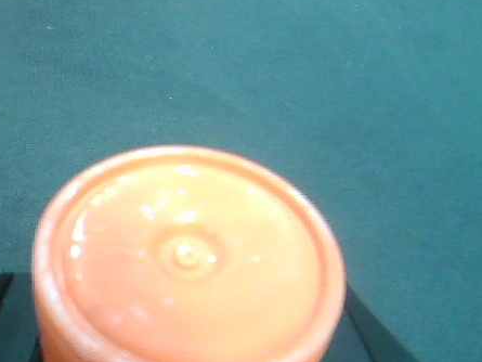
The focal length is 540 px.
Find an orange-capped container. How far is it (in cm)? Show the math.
Pixel: (189, 273)
Endpoints: (35, 291), (343, 291)
Apparent size = 343 - 35 = 308 px
True size: about 4.6 cm
Distance = focal length * true size / apparent size = 540 * 4.6 / 308 = 8.1 cm
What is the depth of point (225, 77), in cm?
61.4
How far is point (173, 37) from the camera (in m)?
0.65
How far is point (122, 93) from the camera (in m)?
0.58
